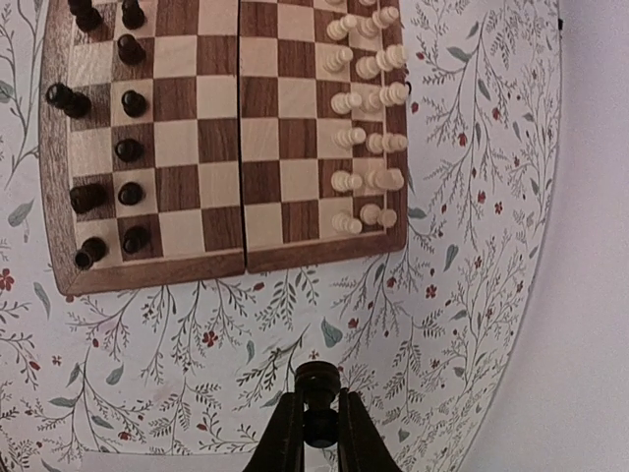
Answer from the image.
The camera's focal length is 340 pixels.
[INFO] farther item, the surface at <586, 321> vs the surface at <132, 256>: The surface at <586, 321>.
[INFO] farther of the surface at <230, 396> and the surface at <48, 210>: The surface at <230, 396>.
[INFO] the surface at <349, 197> depth (from camera): 0.263 m.
[INFO] 3D dist the surface at <190, 300> to the surface at <349, 197>: 0.152 m.
[INFO] the surface at <190, 300> camera depth: 0.254 m.
[INFO] the surface at <399, 208> depth (from camera): 0.285 m.
